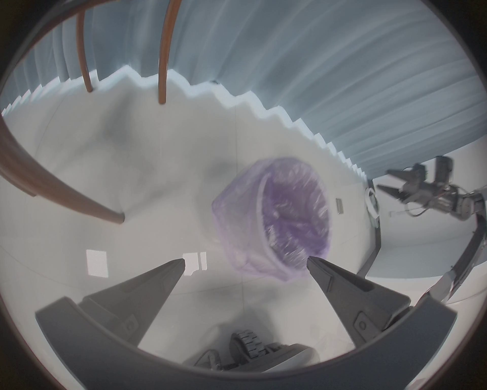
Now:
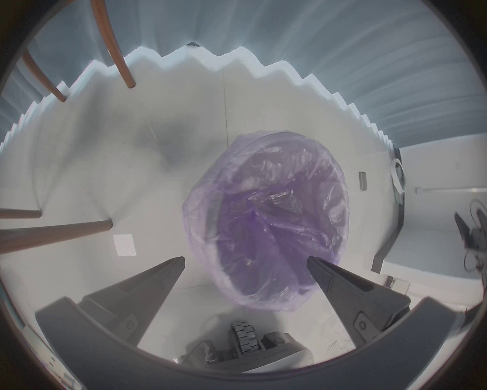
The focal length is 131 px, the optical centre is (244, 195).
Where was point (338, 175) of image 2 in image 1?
[322, 188]
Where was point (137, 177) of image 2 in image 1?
[157, 180]
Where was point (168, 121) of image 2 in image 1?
[189, 140]
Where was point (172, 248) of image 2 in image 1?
[180, 251]
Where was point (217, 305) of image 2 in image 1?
[216, 315]
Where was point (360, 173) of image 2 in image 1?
[337, 199]
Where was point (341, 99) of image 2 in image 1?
[321, 139]
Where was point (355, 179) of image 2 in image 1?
[333, 204]
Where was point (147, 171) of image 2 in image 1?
[167, 177]
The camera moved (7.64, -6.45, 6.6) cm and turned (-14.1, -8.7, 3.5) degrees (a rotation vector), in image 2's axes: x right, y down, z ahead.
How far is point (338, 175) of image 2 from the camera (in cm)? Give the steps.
Match in image 1: (322, 188)
Lens distortion: too large to triangulate
Depth by eye ≈ 17.6 cm
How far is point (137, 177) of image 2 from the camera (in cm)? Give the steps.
Match in image 1: (157, 180)
Lens distortion: too large to triangulate
Depth by eye ≈ 28.3 cm
